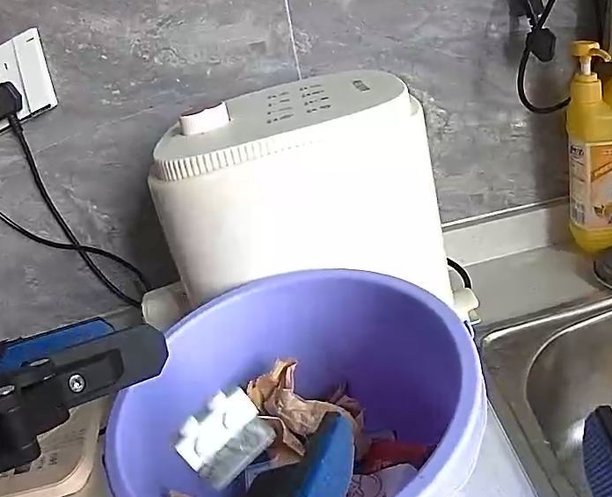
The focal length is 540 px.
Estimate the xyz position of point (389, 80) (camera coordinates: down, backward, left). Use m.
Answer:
(-0.138, -0.427, -0.063)

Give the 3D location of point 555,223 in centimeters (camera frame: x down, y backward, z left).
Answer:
(-3.4, -64.0, -31.7)

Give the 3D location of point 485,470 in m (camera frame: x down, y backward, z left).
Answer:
(0.178, -0.390, -0.137)

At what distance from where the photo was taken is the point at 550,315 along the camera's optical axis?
0.535 m

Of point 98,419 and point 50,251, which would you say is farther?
point 50,251

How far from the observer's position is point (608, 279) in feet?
1.769

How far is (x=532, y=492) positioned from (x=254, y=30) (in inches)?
20.27

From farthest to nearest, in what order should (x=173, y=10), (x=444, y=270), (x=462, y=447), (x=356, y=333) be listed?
(x=173, y=10)
(x=444, y=270)
(x=356, y=333)
(x=462, y=447)

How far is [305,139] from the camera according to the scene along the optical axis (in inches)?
13.62

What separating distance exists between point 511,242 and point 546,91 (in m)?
0.198

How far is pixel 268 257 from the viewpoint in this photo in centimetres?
37.6

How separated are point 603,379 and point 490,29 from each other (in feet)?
1.417

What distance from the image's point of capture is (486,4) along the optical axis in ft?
1.766

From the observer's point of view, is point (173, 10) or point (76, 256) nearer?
point (173, 10)

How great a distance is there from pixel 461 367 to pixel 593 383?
15.58 inches

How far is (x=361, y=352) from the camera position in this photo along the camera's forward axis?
372 mm

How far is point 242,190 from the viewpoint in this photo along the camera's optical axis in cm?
35.4

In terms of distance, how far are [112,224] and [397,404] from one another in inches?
16.92

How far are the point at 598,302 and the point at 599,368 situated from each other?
82 millimetres

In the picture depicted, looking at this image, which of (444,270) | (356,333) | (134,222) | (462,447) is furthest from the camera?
(134,222)

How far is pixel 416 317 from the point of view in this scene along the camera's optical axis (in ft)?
1.032

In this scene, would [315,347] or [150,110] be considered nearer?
[315,347]

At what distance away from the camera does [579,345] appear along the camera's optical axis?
20.57 inches
